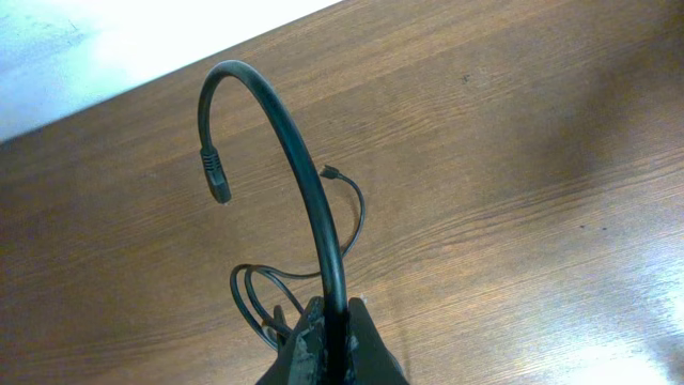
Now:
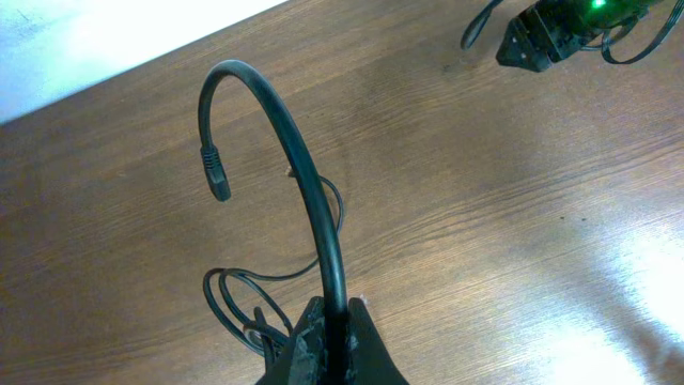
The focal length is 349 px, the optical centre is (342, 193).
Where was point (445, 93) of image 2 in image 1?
[465, 102]
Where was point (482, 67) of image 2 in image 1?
[502, 77]
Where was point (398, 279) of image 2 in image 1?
[415, 283]
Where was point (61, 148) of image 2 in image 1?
[97, 148]
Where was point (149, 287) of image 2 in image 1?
[173, 282]
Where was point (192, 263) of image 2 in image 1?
[216, 261]
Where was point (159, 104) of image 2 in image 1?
[190, 108]
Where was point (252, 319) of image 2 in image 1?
[272, 316]
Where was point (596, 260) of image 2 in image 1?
[617, 270]
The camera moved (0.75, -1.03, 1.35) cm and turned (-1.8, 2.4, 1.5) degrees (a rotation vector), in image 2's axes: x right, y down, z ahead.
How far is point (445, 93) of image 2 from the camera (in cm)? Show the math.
In image 1: (465, 102)
Lens distortion: small
With the camera's turn undone = (465, 102) rotated by (1.8, -2.4, -1.5) degrees = (447, 89)
Parallax in y = 89 - 93 = -4 px, too small to triangulate
Depth by eye: about 48.4 cm
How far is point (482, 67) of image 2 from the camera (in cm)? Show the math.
In image 1: (502, 77)
Lens distortion: small
With the camera's turn undone = (502, 77) rotated by (1.8, -2.4, -1.5) degrees = (483, 63)
Parallax in y = 63 - 67 = -4 px, too small to triangulate
Depth by eye: about 48.4 cm
